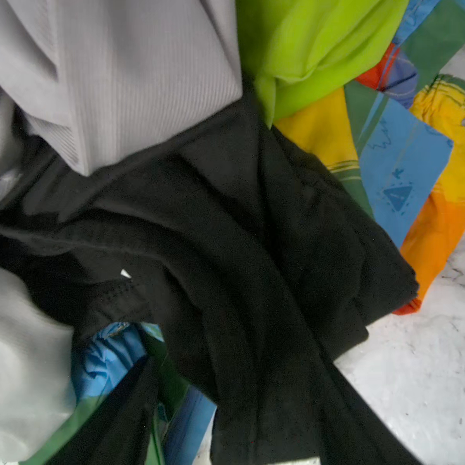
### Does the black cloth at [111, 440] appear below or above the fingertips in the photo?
below

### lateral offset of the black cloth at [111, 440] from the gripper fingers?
left 2.8 cm

